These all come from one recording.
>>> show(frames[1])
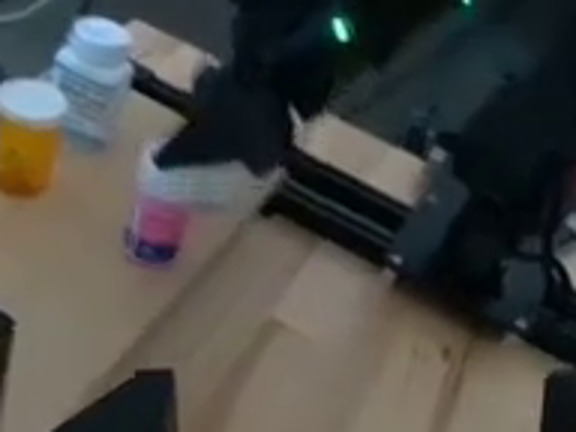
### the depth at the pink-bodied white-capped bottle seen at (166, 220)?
About 62.4 cm

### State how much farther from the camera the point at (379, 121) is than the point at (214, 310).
About 200.0 cm

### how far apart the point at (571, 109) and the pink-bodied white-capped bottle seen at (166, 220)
About 29.0 cm

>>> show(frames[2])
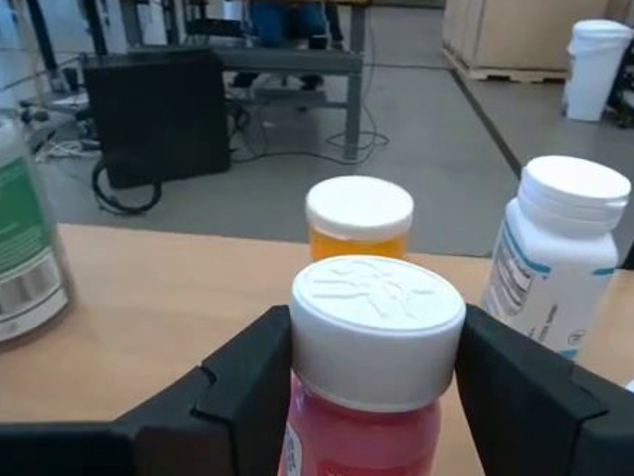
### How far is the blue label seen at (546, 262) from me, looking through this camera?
About 18.7 cm

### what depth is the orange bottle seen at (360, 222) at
About 19.1 cm

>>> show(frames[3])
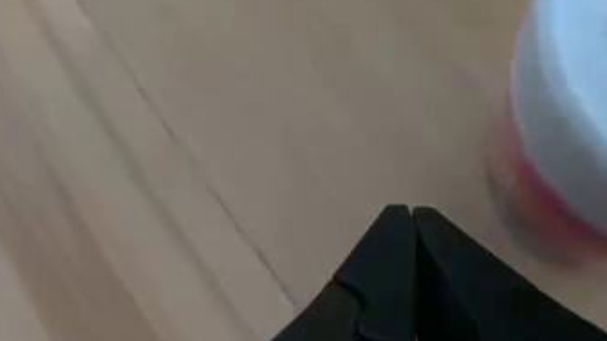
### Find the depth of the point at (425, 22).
About 13.3 cm

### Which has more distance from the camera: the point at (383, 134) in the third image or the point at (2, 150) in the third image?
The point at (2, 150) in the third image

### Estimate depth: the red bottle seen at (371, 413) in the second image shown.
About 9.0 cm

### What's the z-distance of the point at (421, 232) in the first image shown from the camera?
About 77.6 cm

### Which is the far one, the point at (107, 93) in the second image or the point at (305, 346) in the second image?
The point at (107, 93) in the second image

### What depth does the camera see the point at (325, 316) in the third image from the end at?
About 71.9 cm

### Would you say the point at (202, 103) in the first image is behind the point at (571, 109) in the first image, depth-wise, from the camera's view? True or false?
False

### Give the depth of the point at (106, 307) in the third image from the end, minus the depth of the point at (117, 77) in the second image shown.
-130.3 cm

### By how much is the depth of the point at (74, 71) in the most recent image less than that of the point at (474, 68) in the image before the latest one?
397.9 cm

